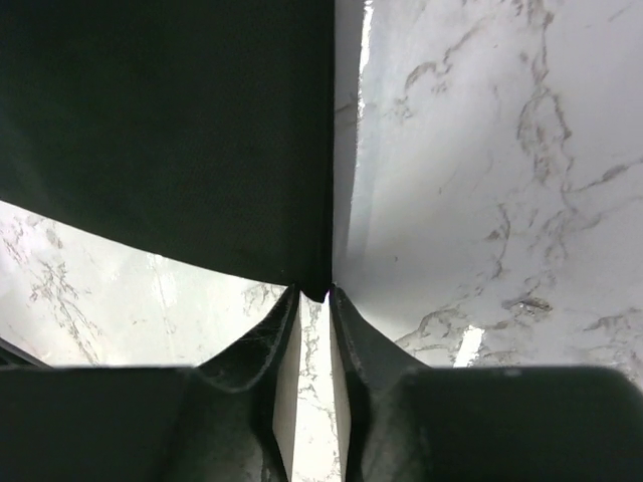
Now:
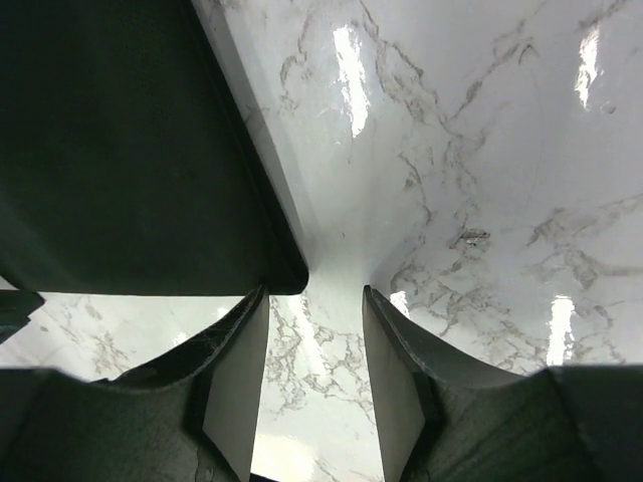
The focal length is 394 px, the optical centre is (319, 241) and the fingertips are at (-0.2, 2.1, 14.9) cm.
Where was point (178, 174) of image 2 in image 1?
[235, 144]
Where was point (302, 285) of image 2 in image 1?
[323, 292]
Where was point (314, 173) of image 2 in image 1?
[392, 189]
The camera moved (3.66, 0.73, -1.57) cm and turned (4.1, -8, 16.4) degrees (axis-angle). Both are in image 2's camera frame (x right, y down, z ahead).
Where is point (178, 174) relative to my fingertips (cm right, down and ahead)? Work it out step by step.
Same point in image 1: (235, 144)
Lens distortion: small
Corrected for the turn = (235, 144) rotated by (-4.1, 8, -16.4) degrees = (272, 194)
Shift in x = 272 - 178 = 94 px
Pixels from centre = 272 - 319 = -47 px
Depth = (focal length × move right - pixels from centre × move ahead) / shift = (394 × 3.66 - (-47) × (-1.57)) / 94 = (1442.04 - 73.79) / 94 = 1368.25 / 94 = 14.6 cm
Right of the camera = (x - centre x) × depth / focal length = (178 - 319) × 14.6 / 394 = -5.2 cm
Down from the camera = (y - centre y) × depth / focal length = (174 - 241) × 14.6 / 394 = -2.5 cm
From the fingertips = (right, down, depth) - fingertips = (-5.2, -2.5, 14.6) - (-0.2, 2.1, 14.9) = (-5.0, -4.6, -0.3) cm
Between the fingers? no
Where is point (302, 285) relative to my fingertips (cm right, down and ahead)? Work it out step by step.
Same point in image 1: (323, 292)
Lens distortion: small
Corrected for the turn = (323, 292) rotated by (-4.1, 8, -16.4) degrees = (397, 310)
Shift in x = 397 - 302 = 95 px
Pixels from centre = 397 - 319 = 78 px
Depth = (focal length × move right - pixels from centre × move ahead) / shift = (394 × 3.66 - 78 × (-1.57)) / 95 = (1442.04 - (-122.46)) / 95 = 1564.5 / 95 = 16.5 cm
Right of the camera = (x - centre x) × depth / focal length = (302 - 319) × 16.5 / 394 = -0.7 cm
Down from the camera = (y - centre y) × depth / focal length = (285 - 241) × 16.5 / 394 = 1.8 cm
From the fingertips = (right, down, depth) - fingertips = (-0.7, 1.8, 16.5) - (-0.2, 2.1, 14.9) = (-0.5, -0.3, 1.6) cm
Between the fingers? maybe
